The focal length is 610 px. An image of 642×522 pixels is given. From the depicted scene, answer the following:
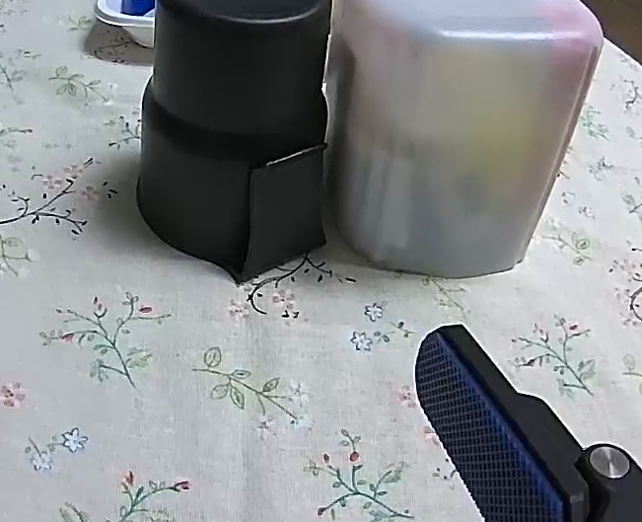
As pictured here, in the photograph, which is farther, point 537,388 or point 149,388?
point 537,388

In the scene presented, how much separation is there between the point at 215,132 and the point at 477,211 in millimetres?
117

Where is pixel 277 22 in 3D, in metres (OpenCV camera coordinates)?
(-0.013, -0.082, 0.199)

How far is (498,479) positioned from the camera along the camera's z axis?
0.086 metres

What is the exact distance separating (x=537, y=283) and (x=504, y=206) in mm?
57

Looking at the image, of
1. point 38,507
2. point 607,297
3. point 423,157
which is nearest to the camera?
point 38,507

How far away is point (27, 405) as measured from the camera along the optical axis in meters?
0.206

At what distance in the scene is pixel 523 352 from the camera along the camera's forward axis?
0.870 feet

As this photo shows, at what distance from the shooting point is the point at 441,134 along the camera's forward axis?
0.227 metres

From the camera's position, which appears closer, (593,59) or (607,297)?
(593,59)

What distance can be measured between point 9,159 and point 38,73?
0.271 feet

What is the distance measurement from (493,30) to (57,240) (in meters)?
0.204

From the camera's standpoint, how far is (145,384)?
223mm

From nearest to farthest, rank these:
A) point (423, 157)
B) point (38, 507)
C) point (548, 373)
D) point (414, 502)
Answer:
1. point (38, 507)
2. point (414, 502)
3. point (423, 157)
4. point (548, 373)

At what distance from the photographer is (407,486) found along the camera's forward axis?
0.217 m

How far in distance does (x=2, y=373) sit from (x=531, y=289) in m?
0.240

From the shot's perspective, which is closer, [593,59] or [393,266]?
[593,59]

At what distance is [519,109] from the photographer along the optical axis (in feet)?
0.731

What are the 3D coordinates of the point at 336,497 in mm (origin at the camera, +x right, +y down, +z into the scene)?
(9, 85, 210)

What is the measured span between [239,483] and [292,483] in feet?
0.062

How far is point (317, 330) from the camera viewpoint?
25.4 centimetres

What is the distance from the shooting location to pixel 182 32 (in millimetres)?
201

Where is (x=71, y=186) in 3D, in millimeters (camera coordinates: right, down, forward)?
(-122, -36, 279)
